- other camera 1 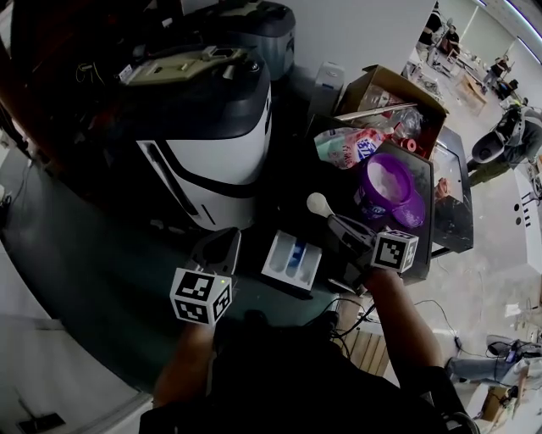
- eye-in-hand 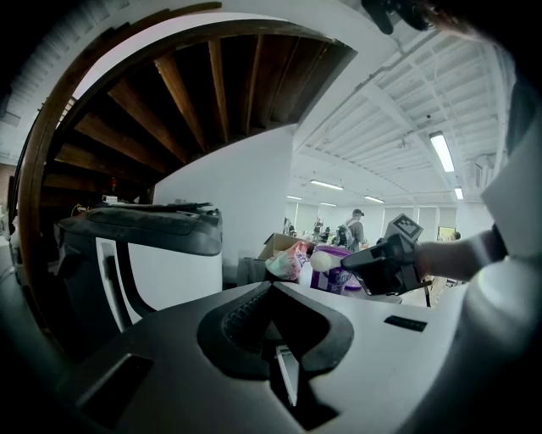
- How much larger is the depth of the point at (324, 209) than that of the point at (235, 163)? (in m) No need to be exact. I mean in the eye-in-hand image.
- 3.7 m.
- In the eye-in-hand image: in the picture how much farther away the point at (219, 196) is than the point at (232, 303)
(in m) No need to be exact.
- 1.4 m.
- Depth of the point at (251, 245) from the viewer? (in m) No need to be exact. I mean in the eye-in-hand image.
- 1.7 m.
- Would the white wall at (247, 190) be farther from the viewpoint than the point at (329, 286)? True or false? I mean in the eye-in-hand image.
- True.
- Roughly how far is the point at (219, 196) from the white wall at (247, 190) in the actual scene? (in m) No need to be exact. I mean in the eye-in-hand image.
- 0.3 m.
